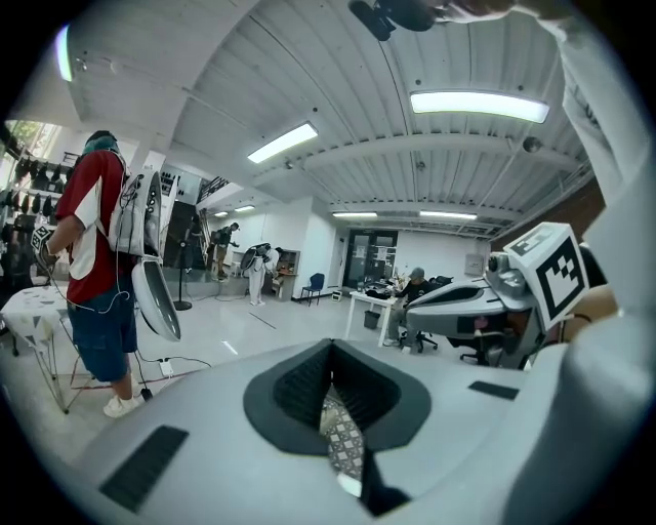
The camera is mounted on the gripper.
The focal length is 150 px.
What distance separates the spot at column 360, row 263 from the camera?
512.8 cm
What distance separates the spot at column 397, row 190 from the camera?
289.1 cm
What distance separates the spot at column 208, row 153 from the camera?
220.8 cm
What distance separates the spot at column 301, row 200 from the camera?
391.5 cm
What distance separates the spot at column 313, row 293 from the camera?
419.6 cm
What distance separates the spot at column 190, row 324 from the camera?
157.8 cm
